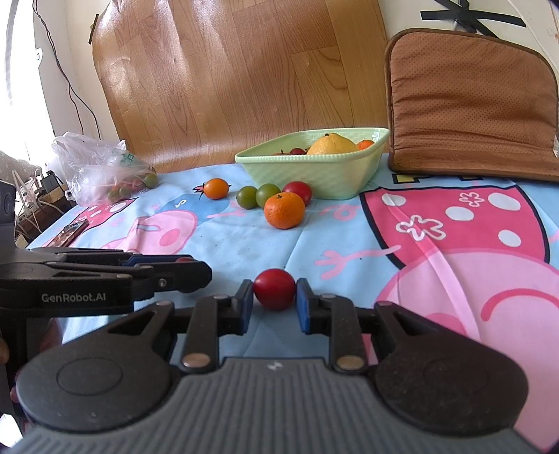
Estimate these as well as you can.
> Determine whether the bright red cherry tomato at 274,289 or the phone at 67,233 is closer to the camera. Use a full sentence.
Between the bright red cherry tomato at 274,289 and the phone at 67,233, the one that comes first in depth is the bright red cherry tomato.
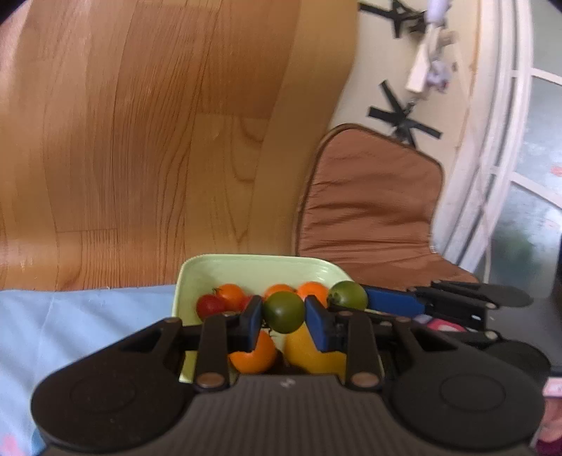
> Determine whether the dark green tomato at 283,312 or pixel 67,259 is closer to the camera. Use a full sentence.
Between the dark green tomato at 283,312 and pixel 67,259, the one that comes first in depth is the dark green tomato at 283,312.
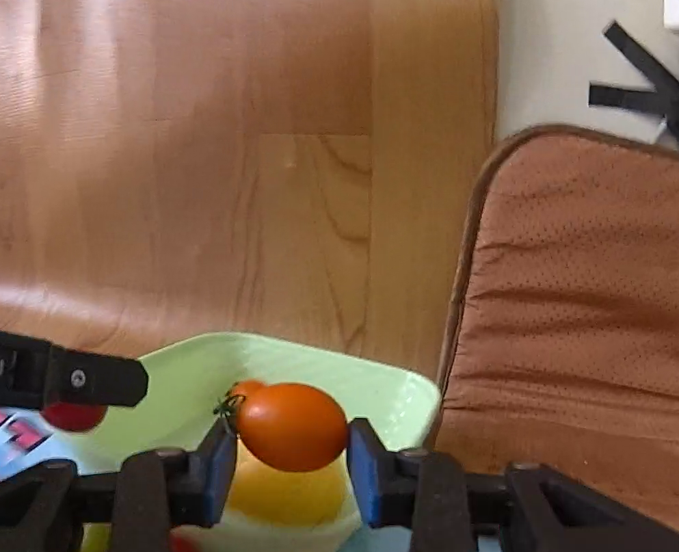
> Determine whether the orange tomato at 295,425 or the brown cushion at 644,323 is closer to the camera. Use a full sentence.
Between the orange tomato at 295,425 and the brown cushion at 644,323, the one that comes first in depth is the orange tomato.
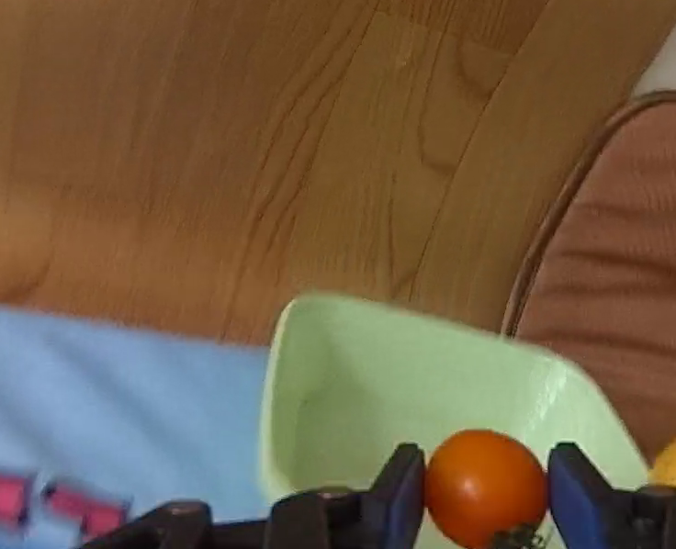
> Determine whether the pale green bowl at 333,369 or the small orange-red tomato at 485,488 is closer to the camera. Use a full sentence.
Between the pale green bowl at 333,369 and the small orange-red tomato at 485,488, the one that comes first in depth is the small orange-red tomato.
